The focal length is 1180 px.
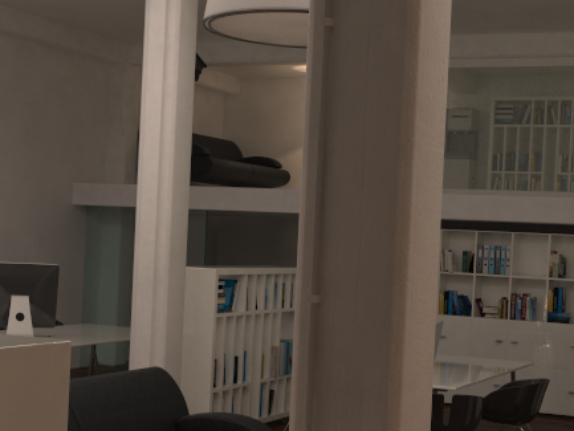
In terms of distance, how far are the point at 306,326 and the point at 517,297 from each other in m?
12.5

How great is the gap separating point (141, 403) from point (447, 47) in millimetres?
5747

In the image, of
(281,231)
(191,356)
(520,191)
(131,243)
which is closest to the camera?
(191,356)

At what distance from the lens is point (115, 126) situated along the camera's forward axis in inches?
772

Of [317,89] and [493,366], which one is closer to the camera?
[317,89]

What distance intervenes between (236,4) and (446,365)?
21.6 feet

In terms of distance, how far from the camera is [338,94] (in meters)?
4.05

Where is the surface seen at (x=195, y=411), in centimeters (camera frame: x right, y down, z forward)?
(-97, 208, 1245)

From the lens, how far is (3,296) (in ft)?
44.8

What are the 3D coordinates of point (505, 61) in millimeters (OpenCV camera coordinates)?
(3153, -2212, 16926)

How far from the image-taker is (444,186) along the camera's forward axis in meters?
17.3

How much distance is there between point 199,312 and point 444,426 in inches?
136

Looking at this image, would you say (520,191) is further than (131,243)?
No

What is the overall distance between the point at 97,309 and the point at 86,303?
9.0 inches

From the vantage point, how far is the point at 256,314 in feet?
44.3

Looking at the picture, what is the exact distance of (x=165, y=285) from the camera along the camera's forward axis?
11.7 meters

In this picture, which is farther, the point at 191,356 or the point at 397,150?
the point at 191,356

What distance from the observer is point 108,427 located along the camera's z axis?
880 cm

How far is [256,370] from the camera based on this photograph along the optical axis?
13.5 metres

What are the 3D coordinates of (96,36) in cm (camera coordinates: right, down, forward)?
(-300, -281, 1873)

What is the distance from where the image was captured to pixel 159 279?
11735 millimetres

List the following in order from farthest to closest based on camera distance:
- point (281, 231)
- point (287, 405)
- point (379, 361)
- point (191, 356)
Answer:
point (281, 231)
point (287, 405)
point (191, 356)
point (379, 361)

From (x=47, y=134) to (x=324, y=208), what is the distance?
14.7 meters
